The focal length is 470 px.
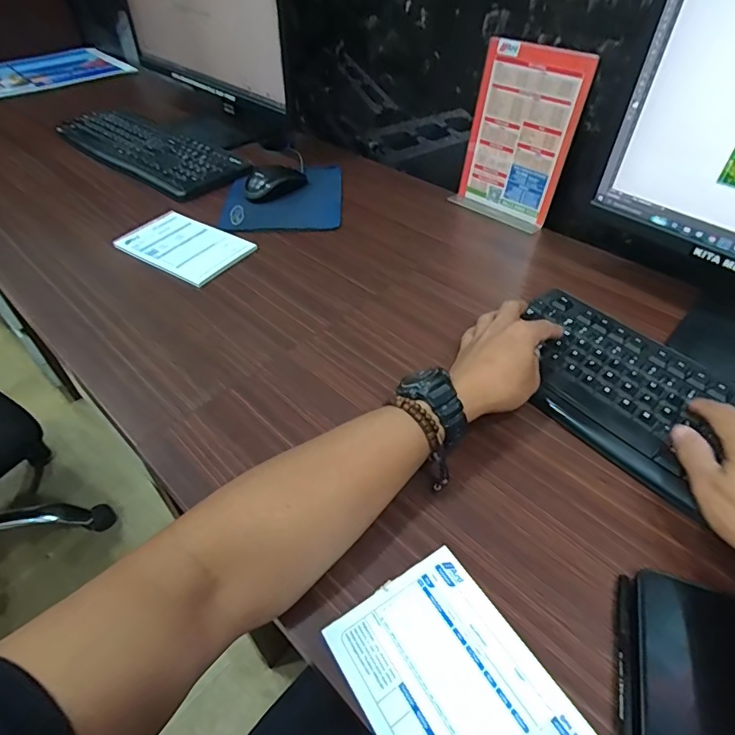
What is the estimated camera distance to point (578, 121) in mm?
608

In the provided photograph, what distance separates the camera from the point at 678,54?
1.431 ft

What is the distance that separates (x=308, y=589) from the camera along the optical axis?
1.073 ft

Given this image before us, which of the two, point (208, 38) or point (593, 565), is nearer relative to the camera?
point (593, 565)

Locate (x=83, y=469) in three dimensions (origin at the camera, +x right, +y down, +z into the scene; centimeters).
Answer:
(-78.7, 28.4, 131.5)

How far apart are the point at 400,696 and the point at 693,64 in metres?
0.575

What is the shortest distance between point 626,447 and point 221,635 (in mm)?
346

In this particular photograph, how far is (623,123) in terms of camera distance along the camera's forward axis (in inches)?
19.20

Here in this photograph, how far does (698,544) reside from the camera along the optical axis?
0.347 metres

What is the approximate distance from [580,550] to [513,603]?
0.070 m

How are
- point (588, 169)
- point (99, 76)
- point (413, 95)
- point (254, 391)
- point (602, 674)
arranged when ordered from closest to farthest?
point (602, 674) < point (254, 391) < point (588, 169) < point (413, 95) < point (99, 76)

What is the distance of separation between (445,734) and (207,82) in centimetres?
104.3

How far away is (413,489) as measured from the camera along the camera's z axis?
15.33 inches

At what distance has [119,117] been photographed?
1.008 meters

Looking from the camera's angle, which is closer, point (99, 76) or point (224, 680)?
point (224, 680)

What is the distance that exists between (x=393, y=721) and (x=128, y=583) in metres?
0.175

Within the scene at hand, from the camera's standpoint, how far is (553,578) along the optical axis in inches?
13.54

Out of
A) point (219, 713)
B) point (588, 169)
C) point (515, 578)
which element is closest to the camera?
point (515, 578)

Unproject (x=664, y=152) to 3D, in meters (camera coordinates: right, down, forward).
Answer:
(0.304, -0.221, 0.485)

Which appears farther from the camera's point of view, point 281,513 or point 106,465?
point 106,465

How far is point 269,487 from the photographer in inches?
12.25

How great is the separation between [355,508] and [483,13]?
661 millimetres

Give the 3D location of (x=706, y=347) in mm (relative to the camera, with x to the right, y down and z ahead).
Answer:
(365, -22, 511)
